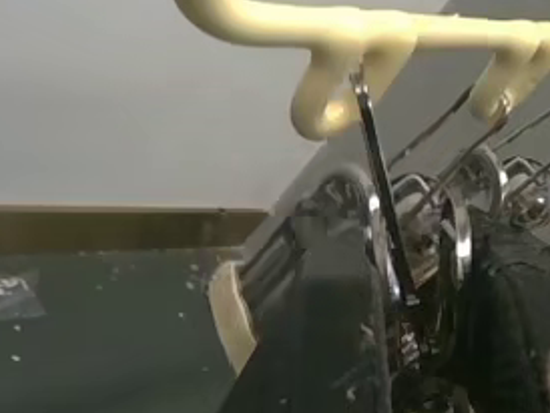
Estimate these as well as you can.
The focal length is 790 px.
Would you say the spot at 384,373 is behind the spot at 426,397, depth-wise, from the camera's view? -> no
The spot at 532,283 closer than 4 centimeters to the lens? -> no
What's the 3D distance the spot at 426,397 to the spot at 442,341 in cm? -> 0.9 centimeters
